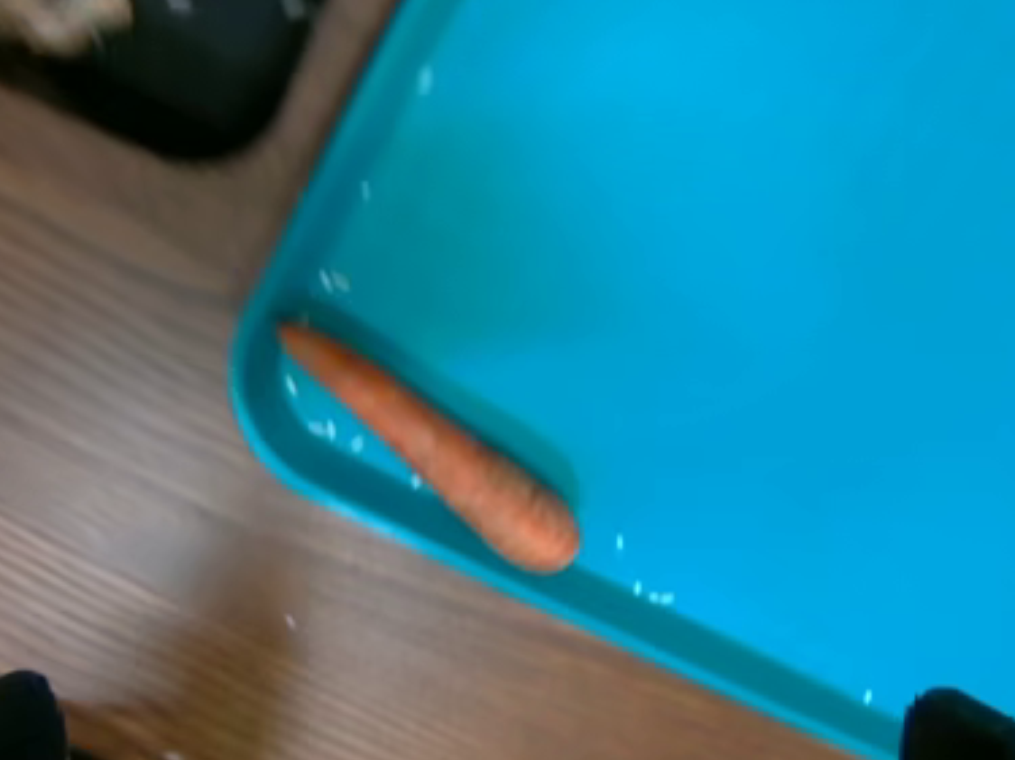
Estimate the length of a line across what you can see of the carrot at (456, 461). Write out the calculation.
Real size ≈ 12.1 cm
Endpoints: (299, 324), (570, 561)
Size in pixels = sqrt((570 - 299)^2 + (561 - 324)^2) = 360 px
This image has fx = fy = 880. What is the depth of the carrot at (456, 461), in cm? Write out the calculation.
Depth = focal length * real size / size in pixels = 880 * 12.1 / 360 = 29.6 cm
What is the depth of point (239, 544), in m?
0.32
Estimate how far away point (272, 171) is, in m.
0.27
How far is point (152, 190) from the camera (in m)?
0.27
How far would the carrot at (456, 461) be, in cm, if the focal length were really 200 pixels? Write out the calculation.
Depth = focal length * real size / size in pixels = 200 * 12.1 / 360 = 6.7 cm
